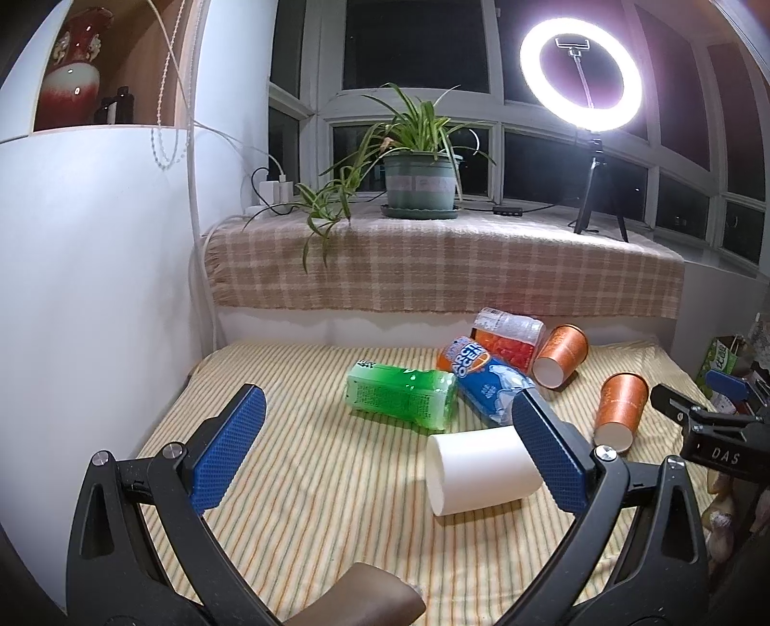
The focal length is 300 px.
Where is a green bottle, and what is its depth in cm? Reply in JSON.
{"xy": [415, 396], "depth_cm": 29.7}
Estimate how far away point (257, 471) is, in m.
0.251
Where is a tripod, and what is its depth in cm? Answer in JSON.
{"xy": [597, 170], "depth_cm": 41.6}
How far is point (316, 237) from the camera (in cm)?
42.3
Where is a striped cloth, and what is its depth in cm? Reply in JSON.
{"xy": [327, 489], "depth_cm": 24.0}
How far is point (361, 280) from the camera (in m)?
0.449
